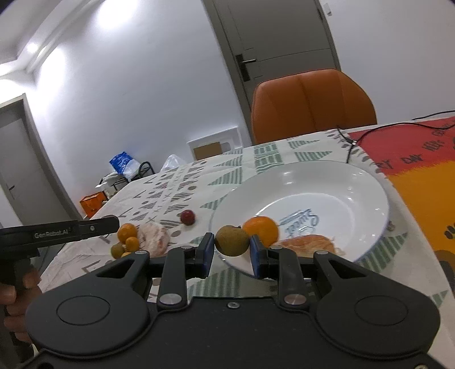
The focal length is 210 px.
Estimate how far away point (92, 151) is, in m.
2.031
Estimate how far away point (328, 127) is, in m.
0.740
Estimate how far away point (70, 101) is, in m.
1.746
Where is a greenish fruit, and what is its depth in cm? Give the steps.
Location: (232, 240)
Opposite edges: (231, 256), (232, 226)
Span in the image = √((232 − 231)² + (256 − 226)²) = 30 px
Real span ≈ 2.0 cm
Depth = focal length × real span / span in the image = 210 × 2.0 / 30 = 14.0 cm
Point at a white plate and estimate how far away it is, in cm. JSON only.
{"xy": [367, 196], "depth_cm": 21.4}
